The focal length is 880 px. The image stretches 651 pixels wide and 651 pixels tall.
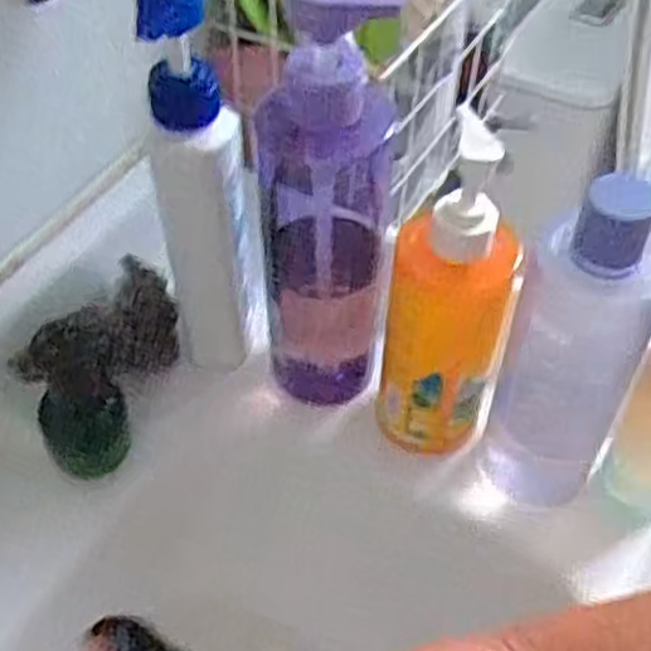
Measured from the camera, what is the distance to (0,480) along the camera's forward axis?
52.7cm

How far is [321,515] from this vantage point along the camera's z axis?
0.55 m

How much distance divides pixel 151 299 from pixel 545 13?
78.4 cm

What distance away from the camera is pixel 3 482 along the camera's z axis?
0.53 m

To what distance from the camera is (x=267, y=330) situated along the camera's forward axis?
0.54 metres

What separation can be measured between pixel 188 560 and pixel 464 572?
6.63 inches

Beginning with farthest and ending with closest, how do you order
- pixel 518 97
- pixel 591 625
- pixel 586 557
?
1. pixel 518 97
2. pixel 586 557
3. pixel 591 625

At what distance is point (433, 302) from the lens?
0.44 m

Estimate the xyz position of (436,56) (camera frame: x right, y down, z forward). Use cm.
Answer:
(8.4, -20.6, 68.1)

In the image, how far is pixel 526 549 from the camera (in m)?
0.51

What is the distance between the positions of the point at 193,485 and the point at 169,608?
0.08 m

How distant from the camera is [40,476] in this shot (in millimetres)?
532

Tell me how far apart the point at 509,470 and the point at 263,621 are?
0.577 feet

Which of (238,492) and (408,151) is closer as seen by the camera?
(238,492)

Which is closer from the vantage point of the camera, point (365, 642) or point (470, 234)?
point (470, 234)

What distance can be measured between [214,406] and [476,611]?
0.20 meters

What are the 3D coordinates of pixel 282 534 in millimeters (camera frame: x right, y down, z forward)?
(-27, 131, 544)

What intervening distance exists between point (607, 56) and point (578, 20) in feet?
0.31

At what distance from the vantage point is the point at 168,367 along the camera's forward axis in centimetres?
54.8

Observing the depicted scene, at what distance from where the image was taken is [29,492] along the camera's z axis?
53.0 centimetres

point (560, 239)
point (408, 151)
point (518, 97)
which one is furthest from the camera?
point (518, 97)

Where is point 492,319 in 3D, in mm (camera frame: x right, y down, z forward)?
(84, -3, 447)

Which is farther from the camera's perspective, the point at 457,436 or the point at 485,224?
the point at 457,436
